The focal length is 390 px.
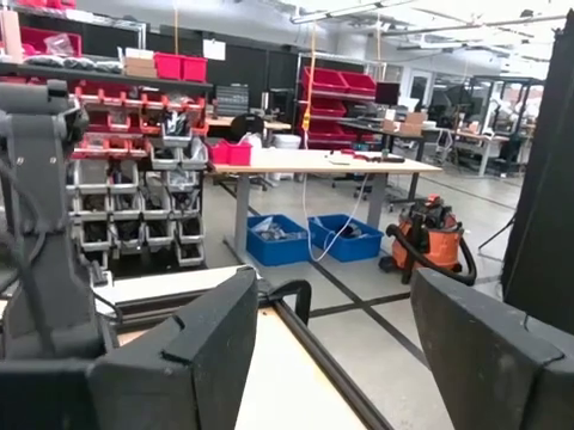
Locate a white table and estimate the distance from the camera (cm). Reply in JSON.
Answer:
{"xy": [324, 161], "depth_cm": 263.7}

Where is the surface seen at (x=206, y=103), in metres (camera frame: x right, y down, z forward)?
(-0.457, -0.633, 2.192)

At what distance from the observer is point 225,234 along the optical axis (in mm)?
3121

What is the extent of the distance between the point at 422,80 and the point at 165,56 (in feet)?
14.672

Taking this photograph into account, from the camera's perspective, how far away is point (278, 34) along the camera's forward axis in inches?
205.44

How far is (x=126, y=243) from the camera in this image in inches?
84.72

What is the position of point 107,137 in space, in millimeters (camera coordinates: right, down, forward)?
(-954, -409, 2056)

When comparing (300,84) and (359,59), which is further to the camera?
(359,59)

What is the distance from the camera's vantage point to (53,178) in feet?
1.080

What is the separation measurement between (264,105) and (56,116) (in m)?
4.332

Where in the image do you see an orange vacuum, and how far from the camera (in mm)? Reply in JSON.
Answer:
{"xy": [431, 233], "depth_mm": 2557}

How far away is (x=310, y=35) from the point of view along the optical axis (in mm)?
5353

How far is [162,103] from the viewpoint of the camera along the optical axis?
6.680 feet

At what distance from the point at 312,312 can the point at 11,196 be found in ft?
6.668

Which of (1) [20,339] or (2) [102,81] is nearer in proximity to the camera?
(1) [20,339]

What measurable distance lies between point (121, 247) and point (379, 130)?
9.780 feet

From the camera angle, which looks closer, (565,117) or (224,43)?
(565,117)

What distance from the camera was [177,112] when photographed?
208.8 cm

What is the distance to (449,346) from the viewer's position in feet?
0.272
